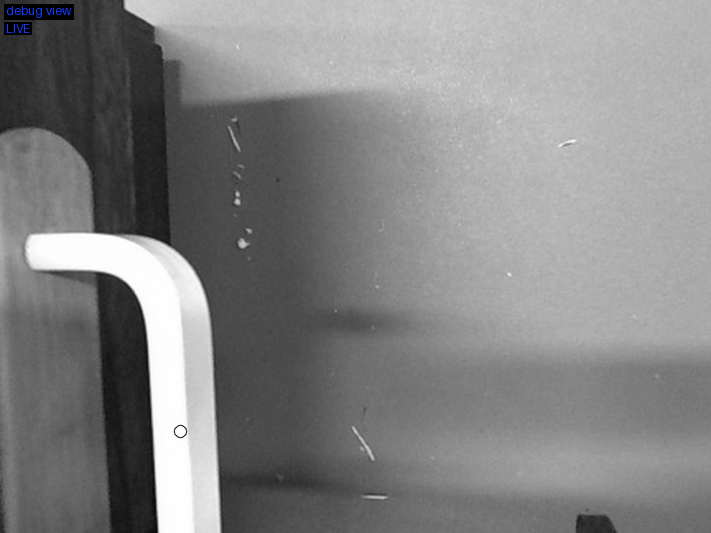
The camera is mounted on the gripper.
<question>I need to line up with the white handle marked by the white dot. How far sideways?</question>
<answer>left: 3.8 centimeters</answer>
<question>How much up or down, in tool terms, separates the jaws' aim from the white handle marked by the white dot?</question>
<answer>up: 3.8 centimeters</answer>
